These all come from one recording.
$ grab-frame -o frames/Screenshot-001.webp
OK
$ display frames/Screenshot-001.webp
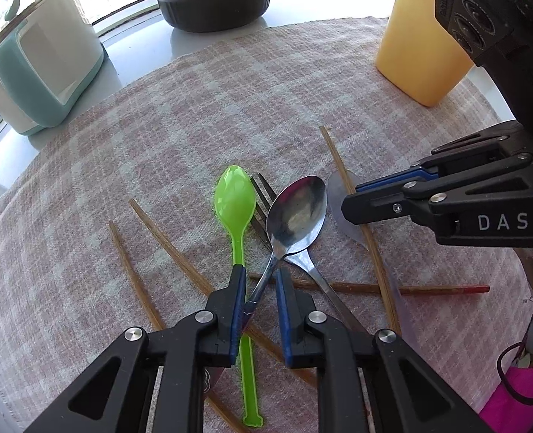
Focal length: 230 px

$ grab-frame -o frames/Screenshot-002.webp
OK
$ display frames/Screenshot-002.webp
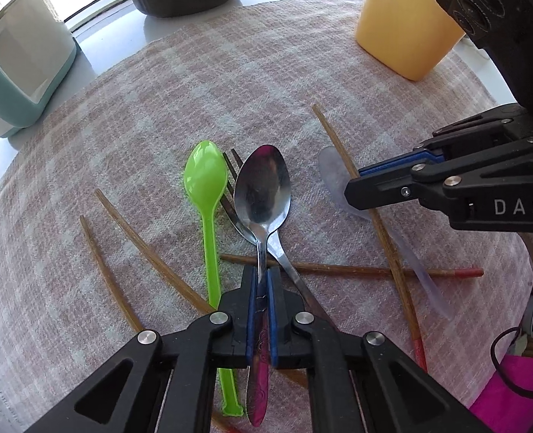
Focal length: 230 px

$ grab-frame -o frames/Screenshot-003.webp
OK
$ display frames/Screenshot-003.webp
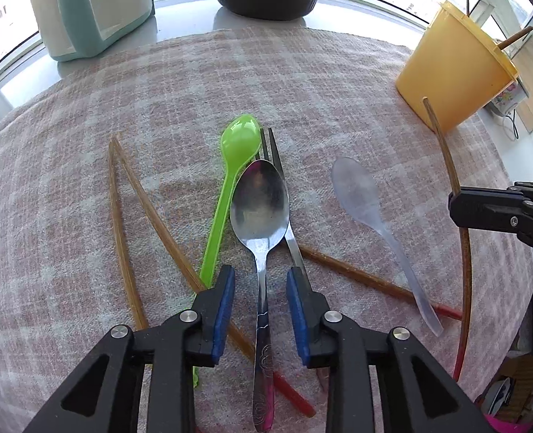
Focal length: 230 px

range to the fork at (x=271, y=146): 15.4 cm
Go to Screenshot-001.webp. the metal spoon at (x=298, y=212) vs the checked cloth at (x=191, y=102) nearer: the metal spoon
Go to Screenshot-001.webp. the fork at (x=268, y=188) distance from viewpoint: 14.5 cm
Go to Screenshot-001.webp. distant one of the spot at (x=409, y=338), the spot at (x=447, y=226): the spot at (x=409, y=338)
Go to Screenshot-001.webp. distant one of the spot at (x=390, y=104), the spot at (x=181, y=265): the spot at (x=390, y=104)
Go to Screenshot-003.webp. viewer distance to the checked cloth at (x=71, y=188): 12.3 cm
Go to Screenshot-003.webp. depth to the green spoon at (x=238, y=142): 13.3 cm
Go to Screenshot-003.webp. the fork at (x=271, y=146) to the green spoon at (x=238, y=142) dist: 3.0 cm
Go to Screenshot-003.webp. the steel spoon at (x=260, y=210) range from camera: 13.3 cm
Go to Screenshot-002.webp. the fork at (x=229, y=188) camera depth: 13.5 cm
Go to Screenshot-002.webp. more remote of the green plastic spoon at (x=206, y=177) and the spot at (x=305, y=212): the spot at (x=305, y=212)
